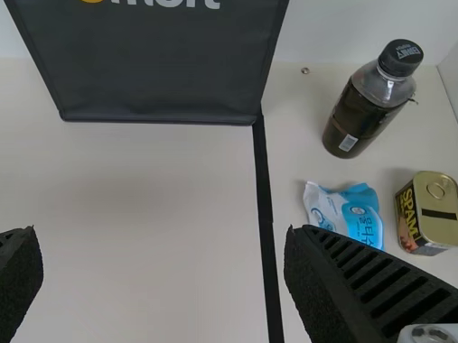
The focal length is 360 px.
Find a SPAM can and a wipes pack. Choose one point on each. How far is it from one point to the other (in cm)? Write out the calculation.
SPAM can: pixel (432, 227), depth ~ 42.3 cm
Wipes pack: pixel (347, 213), depth ~ 41.9 cm
Gap across the image ~ 10.7 cm
Depth gap = 42.3 - 41.9 = 0.4 cm
Distance = sqrt(gap across the image**2 + depth gap**2) = sqrt(10.7**2 + 0.4**2) = 10.7 cm
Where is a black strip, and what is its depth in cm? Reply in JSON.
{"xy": [261, 157], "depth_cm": 51.6}
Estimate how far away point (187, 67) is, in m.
0.447
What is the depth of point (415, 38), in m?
0.561
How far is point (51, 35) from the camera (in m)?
0.409
